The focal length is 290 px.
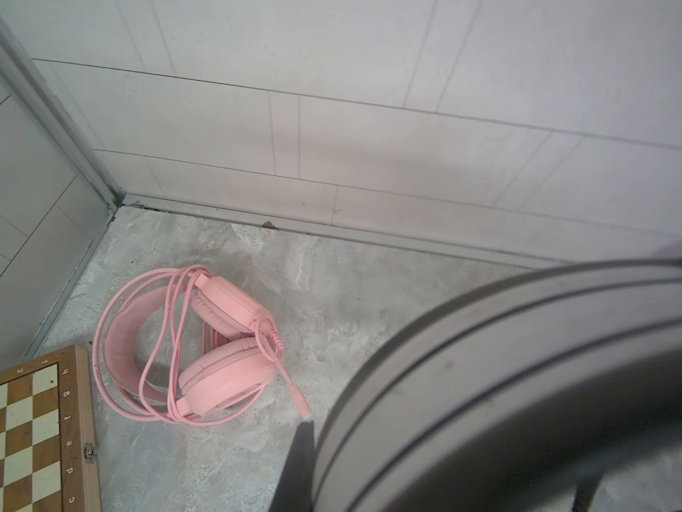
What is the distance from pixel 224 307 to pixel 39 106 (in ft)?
1.17

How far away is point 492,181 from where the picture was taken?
42.5 centimetres

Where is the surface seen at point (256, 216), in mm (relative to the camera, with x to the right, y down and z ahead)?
(-153, -63, 496)

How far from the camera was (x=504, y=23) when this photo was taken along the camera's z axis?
284mm

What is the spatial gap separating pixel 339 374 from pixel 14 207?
19.02 inches

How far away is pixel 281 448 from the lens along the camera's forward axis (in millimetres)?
324

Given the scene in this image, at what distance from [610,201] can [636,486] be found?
1.097ft

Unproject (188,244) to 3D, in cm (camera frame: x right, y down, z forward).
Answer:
(-24.9, -1.7, 44.3)

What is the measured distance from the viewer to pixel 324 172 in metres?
0.43

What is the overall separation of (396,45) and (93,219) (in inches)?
20.95

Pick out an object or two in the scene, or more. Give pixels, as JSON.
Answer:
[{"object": "pink headphones", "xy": [203, 350]}]

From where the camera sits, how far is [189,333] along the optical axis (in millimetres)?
374

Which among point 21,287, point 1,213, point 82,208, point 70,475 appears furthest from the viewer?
point 82,208

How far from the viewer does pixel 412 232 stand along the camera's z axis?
51.9 cm

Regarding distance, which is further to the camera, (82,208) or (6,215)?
(82,208)

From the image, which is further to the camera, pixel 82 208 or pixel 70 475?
pixel 82 208

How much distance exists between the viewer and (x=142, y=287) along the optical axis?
364 mm

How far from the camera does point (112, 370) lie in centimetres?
30.0
